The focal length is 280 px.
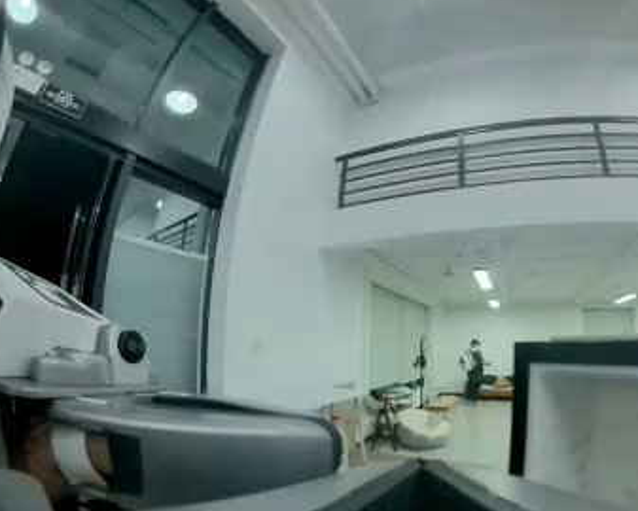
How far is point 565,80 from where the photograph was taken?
2.536 meters

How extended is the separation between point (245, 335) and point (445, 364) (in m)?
6.167

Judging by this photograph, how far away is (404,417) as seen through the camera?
3773 mm

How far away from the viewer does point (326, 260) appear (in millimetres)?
3694

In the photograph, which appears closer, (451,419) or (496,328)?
(451,419)

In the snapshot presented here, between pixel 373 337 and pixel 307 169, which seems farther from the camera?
pixel 373 337

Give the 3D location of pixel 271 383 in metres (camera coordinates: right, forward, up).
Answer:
(-0.523, 2.736, -1.222)

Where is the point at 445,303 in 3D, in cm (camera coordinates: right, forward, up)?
(343.9, 722.5, -127.4)

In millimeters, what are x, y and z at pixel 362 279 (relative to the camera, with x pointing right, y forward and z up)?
(649, 4377, -353)

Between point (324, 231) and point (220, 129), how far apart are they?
160.5 cm

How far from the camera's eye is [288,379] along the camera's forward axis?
2.913 meters

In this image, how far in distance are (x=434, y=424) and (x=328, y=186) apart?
387.2cm

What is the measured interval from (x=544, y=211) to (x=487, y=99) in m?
1.876

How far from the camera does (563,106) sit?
2.451 meters

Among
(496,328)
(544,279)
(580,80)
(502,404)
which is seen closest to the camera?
(580,80)

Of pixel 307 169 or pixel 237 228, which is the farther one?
pixel 307 169

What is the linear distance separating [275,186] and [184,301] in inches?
55.76

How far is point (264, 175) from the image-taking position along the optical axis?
303.2 centimetres

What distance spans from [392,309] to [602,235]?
12.773 ft

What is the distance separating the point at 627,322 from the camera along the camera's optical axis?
4.032 m

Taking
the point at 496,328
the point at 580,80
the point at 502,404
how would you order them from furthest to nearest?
the point at 496,328, the point at 502,404, the point at 580,80

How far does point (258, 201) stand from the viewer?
293.9 cm

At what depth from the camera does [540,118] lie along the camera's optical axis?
2.523 meters
